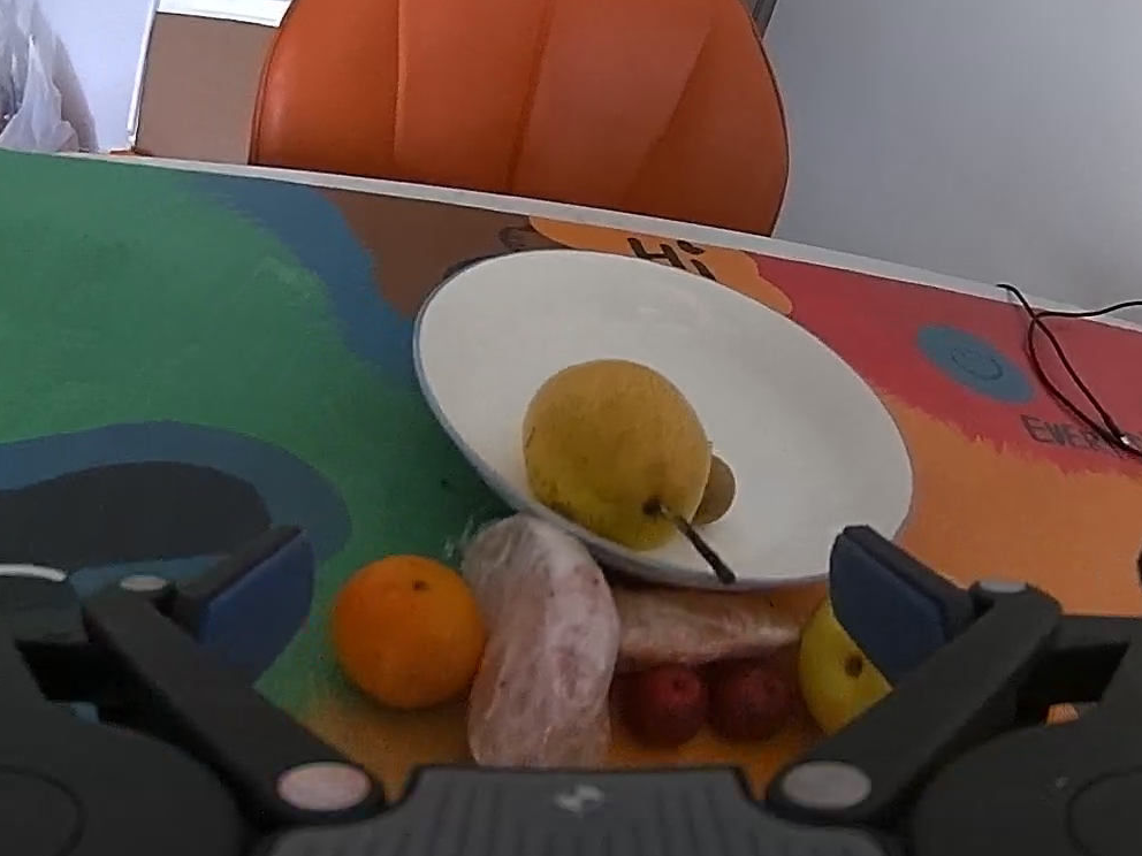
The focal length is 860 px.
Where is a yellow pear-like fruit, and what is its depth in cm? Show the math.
Location: (615, 446)
Opposite edges: (529, 404), (703, 491)
Size in pixels = sqrt((703 - 529)^2 + (491 - 404)^2) = 195 px
Actual size: about 6.1 cm
Depth = focal length * actual size / size in pixels = 860 * 6.1 / 195 = 26.9 cm
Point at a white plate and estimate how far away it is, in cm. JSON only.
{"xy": [806, 436], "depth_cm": 36.4}
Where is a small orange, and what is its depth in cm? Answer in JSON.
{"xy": [403, 618], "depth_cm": 20.7}
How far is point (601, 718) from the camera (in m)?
0.192
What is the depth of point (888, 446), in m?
0.340
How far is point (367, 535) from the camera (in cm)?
27.1
